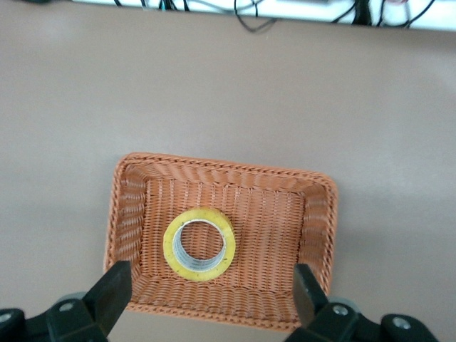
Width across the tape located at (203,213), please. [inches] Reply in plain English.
To fit around the tape located at (203,213), the fingers should spread 4.5 inches.
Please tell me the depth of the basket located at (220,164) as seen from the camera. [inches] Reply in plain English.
The basket located at (220,164) sits 16.6 inches from the camera.
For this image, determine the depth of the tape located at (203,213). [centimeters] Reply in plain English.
Measured from the camera, the tape located at (203,213) is 43.4 centimeters away.
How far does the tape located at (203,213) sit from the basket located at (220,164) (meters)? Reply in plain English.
The basket located at (220,164) and the tape located at (203,213) are 0.081 meters apart.
